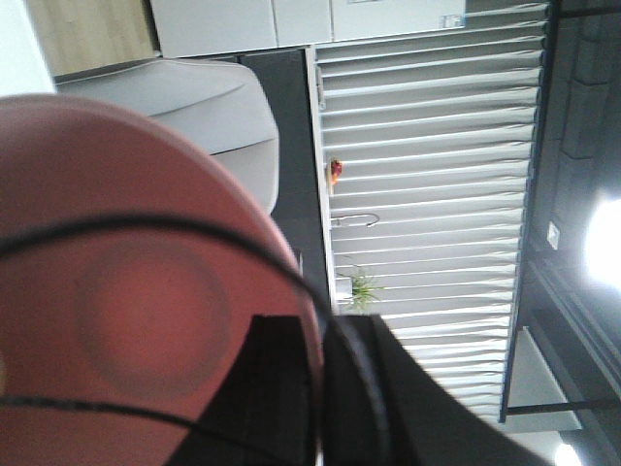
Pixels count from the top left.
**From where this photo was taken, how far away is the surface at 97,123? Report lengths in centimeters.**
It's roughly 12.4 centimeters from the lens.

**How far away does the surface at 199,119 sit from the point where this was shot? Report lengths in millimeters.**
That's 1024 millimeters.

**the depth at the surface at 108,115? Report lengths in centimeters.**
Roughly 11.6 centimeters from the viewpoint.

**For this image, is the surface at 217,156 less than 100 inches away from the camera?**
yes

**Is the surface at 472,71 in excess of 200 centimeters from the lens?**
yes

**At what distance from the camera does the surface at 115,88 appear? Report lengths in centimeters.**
It's roughly 88.5 centimeters from the lens.

